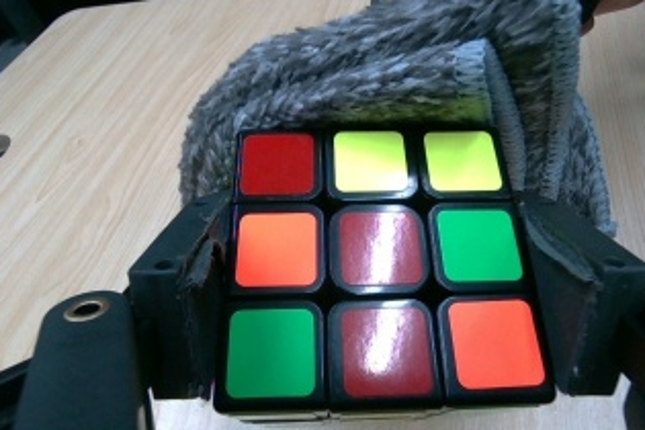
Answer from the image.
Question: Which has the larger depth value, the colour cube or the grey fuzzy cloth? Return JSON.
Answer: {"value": "grey fuzzy cloth"}

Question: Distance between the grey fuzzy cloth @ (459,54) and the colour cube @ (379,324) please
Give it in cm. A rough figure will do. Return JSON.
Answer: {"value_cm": 7}

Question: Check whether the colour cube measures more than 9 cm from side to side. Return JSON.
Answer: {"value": false}

